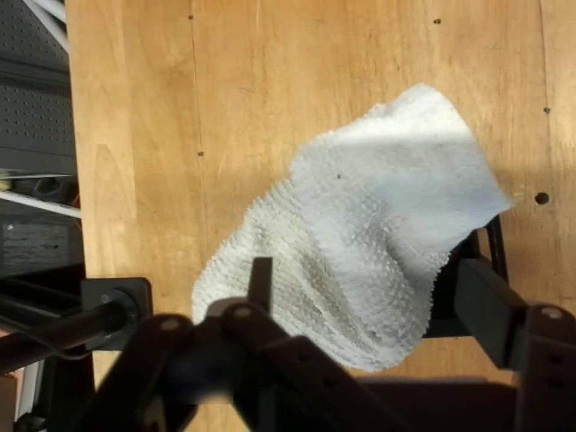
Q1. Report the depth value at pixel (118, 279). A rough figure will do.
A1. 19 inches

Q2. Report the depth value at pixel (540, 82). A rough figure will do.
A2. 14 inches

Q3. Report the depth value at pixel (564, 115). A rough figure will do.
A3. 14 inches

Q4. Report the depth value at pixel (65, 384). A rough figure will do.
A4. 43 inches

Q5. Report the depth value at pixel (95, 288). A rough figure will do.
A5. 19 inches

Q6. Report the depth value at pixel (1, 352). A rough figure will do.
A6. 13 inches

